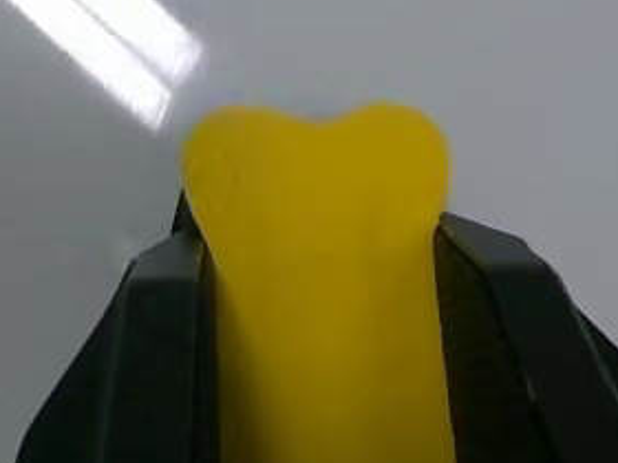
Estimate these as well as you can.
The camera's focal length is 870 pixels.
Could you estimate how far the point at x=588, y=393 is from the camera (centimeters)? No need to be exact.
Depth: 7 centimeters.
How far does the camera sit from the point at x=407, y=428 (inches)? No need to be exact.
About 4 inches from the camera.
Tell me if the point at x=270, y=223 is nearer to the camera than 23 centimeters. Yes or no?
Yes.
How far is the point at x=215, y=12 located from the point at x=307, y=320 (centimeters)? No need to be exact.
It's about 5 centimeters.
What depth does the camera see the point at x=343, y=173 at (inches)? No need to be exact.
It's about 4 inches away.
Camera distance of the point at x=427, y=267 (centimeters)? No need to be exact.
About 10 centimeters from the camera.
